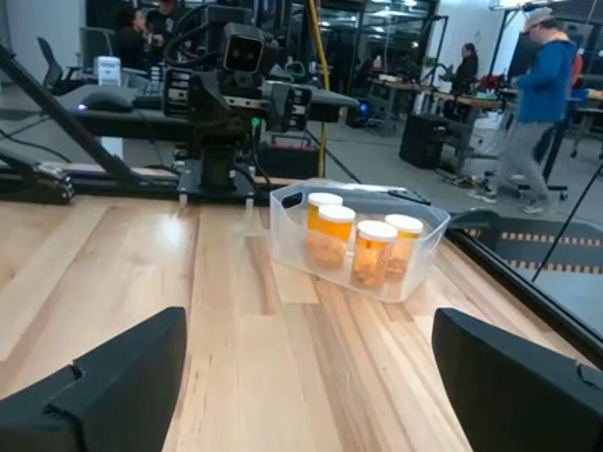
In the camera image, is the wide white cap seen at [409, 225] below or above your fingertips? Above.
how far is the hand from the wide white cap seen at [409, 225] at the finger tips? 44.0 cm.
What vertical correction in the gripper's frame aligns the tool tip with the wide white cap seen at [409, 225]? Down 10.4 cm.
